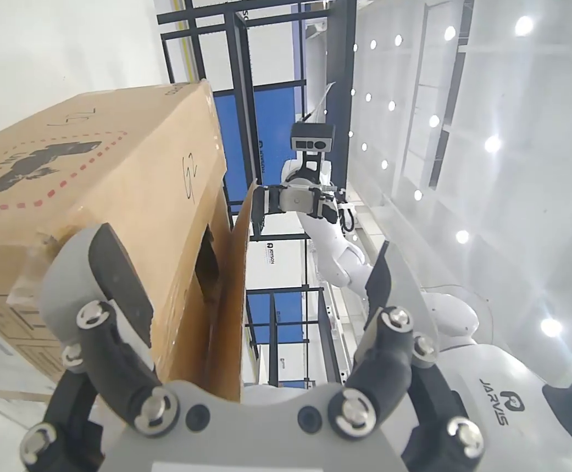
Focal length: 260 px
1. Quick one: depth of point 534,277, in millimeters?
About 3969 millimeters.
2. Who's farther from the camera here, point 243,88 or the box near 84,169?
Point 243,88.
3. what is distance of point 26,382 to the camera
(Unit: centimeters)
About 13.3 centimeters.
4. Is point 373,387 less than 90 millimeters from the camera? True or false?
True.
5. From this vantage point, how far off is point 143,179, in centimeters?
About 14.4 centimeters.
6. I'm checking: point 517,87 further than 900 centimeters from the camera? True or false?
False.
